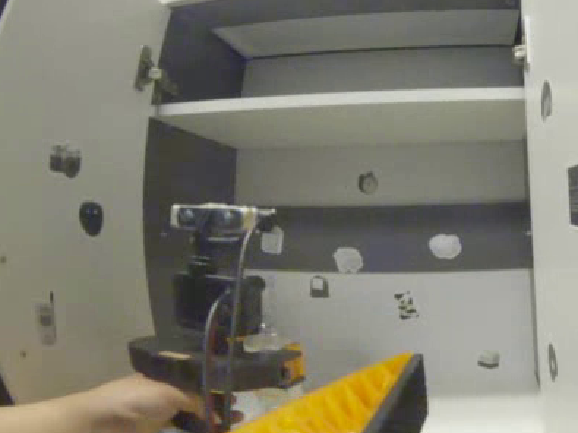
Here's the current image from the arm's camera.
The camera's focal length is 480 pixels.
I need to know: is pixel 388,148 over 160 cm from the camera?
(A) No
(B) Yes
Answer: (A)
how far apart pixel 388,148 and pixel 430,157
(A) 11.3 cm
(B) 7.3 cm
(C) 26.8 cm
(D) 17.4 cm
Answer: (B)
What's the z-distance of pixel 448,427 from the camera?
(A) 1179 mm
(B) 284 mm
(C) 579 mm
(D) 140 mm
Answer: (C)
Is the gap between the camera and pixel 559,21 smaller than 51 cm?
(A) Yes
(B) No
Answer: (A)
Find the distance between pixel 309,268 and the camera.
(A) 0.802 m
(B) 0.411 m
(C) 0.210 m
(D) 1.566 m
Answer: (A)
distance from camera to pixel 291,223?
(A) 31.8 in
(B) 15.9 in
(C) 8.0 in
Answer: (A)
